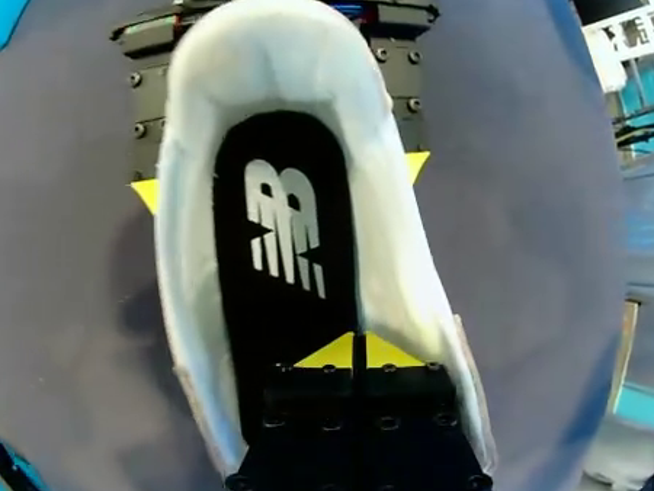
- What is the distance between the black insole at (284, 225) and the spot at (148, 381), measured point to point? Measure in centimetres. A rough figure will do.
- 13 cm
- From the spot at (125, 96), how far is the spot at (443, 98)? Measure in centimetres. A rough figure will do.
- 21 cm
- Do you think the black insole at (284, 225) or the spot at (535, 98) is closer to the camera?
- the black insole at (284, 225)
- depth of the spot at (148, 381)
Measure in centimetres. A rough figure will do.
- 15 cm
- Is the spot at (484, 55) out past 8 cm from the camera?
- yep
